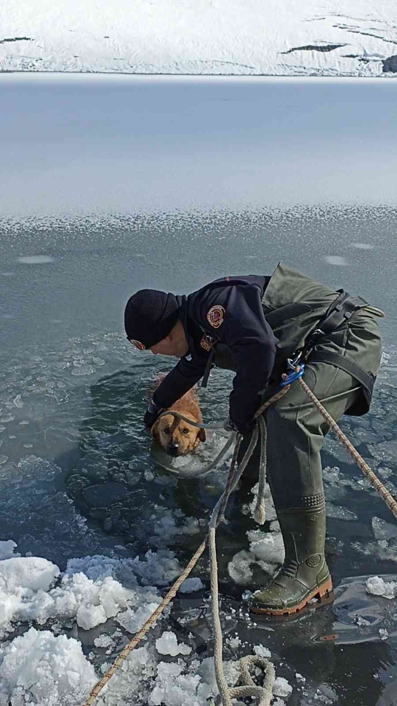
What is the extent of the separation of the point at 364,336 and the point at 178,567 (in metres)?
1.19

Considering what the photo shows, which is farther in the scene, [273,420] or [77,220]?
[77,220]

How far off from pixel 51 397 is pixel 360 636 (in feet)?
7.93

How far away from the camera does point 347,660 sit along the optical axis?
2.21m

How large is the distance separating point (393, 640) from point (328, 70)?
69.5 m

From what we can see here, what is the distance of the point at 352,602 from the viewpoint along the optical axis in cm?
247

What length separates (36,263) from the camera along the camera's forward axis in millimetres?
6168

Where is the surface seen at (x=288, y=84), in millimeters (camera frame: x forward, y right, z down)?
(39500, 5297, -15737)

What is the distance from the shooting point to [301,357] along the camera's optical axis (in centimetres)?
269

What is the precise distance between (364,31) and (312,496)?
88.3m

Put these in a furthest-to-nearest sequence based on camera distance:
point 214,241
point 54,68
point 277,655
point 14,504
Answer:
1. point 54,68
2. point 214,241
3. point 14,504
4. point 277,655

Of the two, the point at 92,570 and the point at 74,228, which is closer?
the point at 92,570

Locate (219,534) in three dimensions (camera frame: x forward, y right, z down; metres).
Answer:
(2.93, 0.09, 0.79)

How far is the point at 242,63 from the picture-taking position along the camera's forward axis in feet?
227

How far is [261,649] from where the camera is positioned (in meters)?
2.26

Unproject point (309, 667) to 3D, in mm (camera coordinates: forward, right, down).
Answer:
(2186, 360, 1023)

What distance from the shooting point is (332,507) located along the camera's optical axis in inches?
121

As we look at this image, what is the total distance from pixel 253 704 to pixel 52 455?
1843mm

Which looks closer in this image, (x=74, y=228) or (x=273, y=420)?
(x=273, y=420)

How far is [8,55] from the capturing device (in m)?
65.2

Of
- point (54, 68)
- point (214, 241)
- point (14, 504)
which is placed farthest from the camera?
point (54, 68)

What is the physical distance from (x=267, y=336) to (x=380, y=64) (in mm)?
71974

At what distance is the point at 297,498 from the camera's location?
2.48 m
